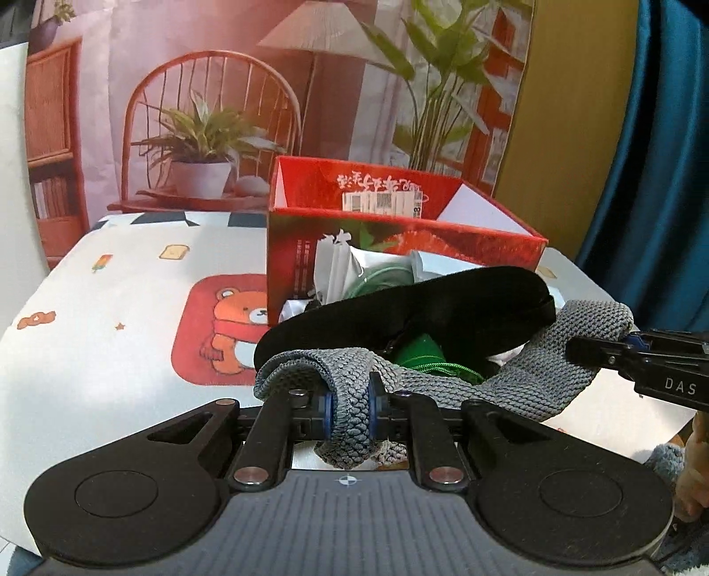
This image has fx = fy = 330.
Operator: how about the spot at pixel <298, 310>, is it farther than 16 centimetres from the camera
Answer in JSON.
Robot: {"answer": true}
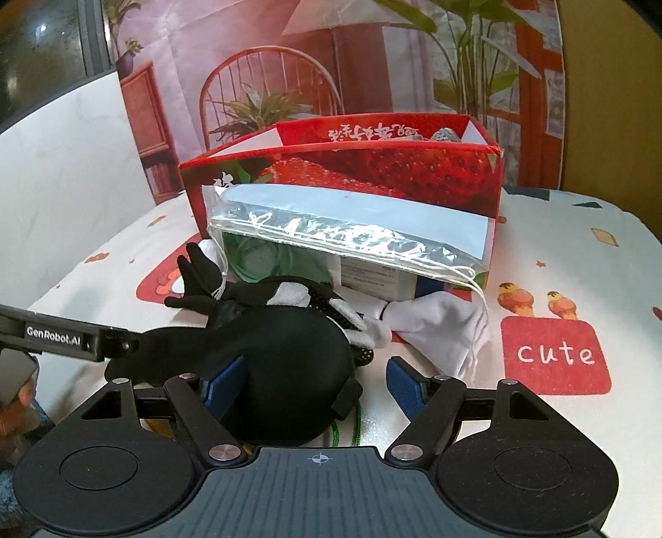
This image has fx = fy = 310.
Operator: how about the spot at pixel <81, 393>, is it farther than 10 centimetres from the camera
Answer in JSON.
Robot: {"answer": true}
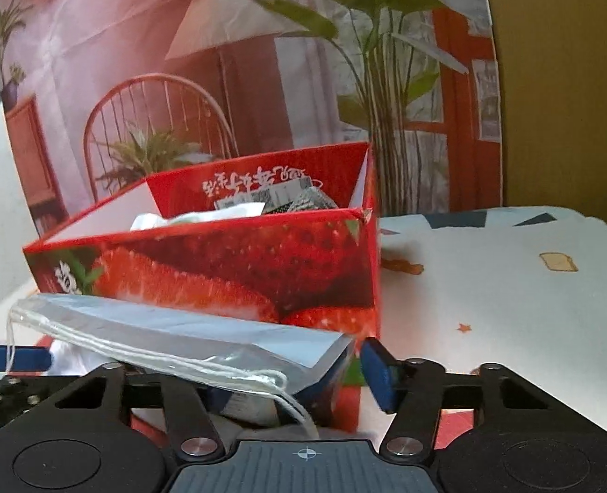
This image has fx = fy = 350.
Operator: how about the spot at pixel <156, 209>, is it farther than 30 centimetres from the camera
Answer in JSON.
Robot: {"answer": true}
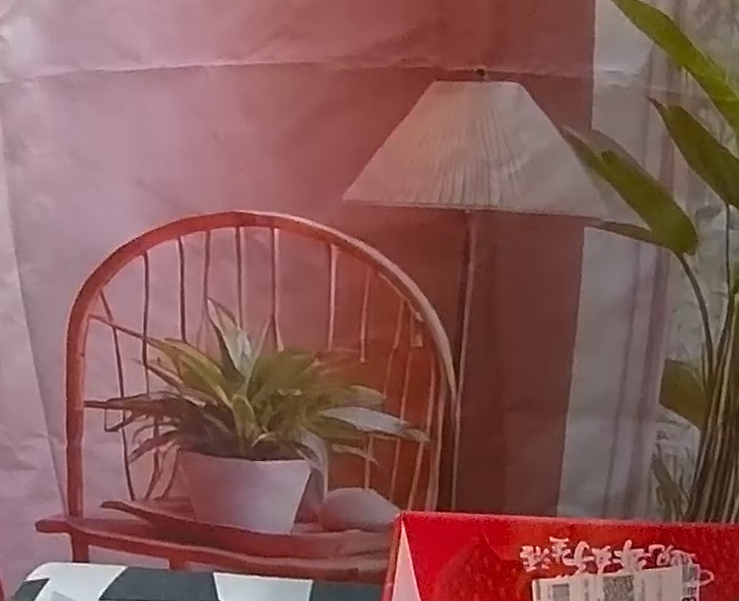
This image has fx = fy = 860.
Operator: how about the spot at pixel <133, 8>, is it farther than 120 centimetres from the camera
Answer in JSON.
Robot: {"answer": false}
